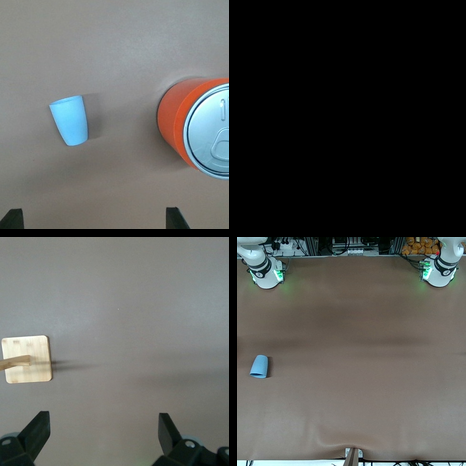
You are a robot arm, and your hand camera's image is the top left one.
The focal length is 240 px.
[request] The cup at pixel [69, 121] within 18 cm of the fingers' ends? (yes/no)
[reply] No
